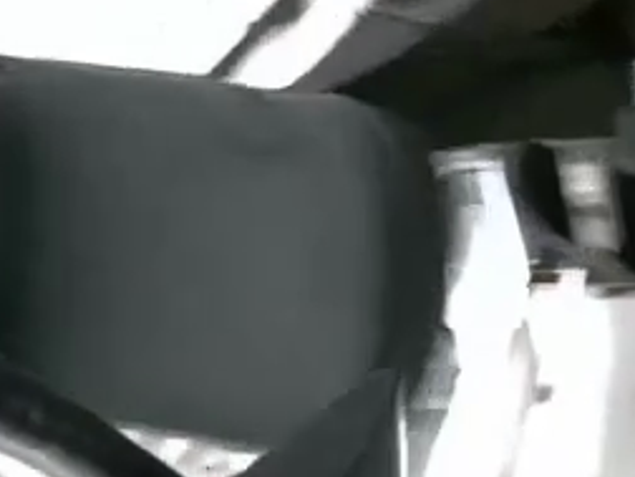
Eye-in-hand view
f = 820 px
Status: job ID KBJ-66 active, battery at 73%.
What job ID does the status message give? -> KBJ-66
Where along the depth axis is the spot at pixel 543,445, counting from the camera? Use inches. Leave out the unit. -> 183.7
Depth to the spot at pixel 275,362, please. Use inches. Leave out the unit. -> 5.9
Which sits closer to the camera, the point at 74,309 or the spot at pixel 606,79, in this frame? -> point at 74,309
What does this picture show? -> It shows a blurry close-up of a large, smooth dark grey shape, with overexposed white areas and other dark shapes around it.
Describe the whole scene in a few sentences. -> A large, smooth dark grey surface with a rounded edge fills much of the left and middle of the view. Around it are very bright, washed-out white areas and dark shapes, including a dark bar at the lower left. The picture is blurry and nearly colourless, so it is hard to tell what the objects are.
